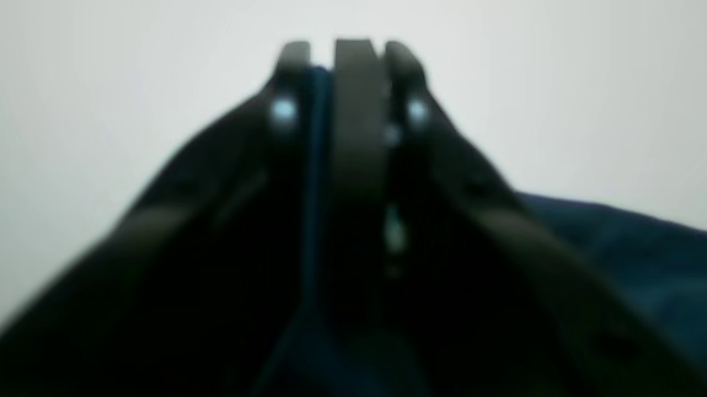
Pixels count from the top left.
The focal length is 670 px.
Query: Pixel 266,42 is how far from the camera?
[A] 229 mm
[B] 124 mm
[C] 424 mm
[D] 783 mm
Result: A
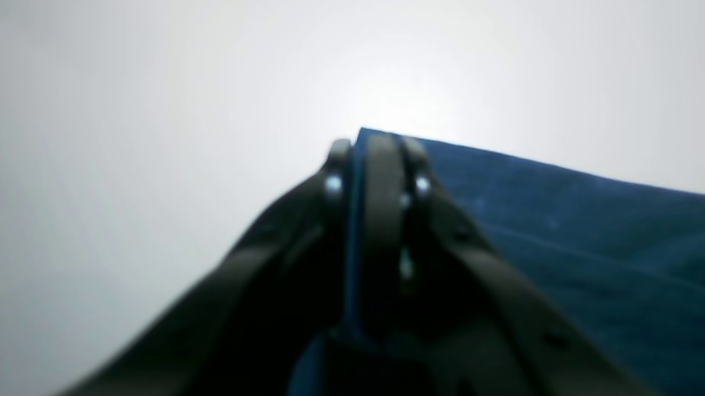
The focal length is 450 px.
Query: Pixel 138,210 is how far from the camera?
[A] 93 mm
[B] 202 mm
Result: B
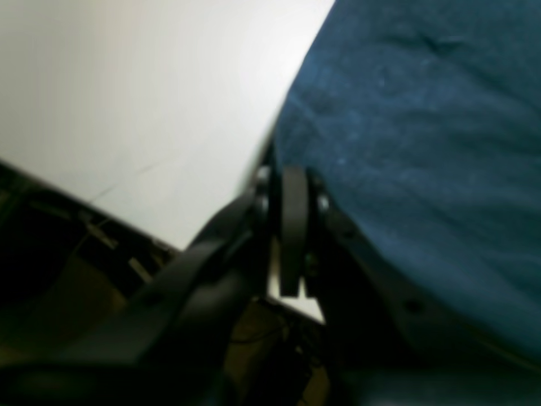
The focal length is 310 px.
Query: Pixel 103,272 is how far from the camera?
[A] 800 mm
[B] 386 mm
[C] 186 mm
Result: A
